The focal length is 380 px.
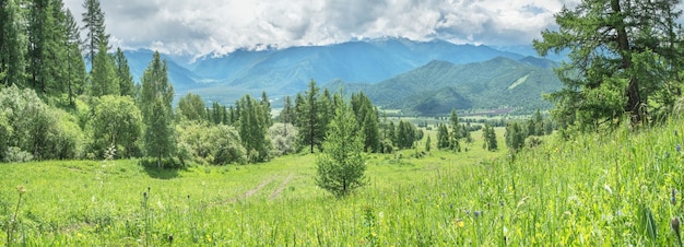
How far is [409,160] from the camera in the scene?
65062 millimetres

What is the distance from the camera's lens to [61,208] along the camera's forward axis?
52.3 ft

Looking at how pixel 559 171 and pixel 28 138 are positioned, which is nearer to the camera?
pixel 559 171

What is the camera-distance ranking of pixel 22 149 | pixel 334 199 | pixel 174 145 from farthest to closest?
pixel 174 145
pixel 22 149
pixel 334 199

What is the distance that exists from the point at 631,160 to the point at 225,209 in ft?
29.9

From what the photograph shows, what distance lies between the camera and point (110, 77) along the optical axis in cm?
6047

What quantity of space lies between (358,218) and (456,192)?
1.64m

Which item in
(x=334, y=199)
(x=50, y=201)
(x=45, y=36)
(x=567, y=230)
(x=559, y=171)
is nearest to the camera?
(x=567, y=230)

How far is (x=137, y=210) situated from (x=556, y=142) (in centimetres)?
1588

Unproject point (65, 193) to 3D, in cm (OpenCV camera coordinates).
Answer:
(-1483, 377, 2011)

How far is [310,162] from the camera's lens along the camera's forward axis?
209 ft

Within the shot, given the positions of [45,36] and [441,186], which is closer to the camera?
[441,186]

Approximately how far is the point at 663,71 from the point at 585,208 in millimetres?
16808

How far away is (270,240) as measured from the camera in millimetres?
4453

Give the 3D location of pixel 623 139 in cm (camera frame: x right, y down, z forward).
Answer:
(514, 29, 686)

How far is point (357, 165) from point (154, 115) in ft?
103

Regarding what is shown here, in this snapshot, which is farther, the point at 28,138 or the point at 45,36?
the point at 45,36

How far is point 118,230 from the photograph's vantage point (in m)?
7.27

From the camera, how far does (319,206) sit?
1057 centimetres

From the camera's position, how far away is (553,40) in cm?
1773

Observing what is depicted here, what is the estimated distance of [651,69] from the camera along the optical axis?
1503cm

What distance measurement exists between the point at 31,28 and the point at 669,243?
218 feet

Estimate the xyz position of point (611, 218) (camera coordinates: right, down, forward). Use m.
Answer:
(1.55, 0.55, 2.17)
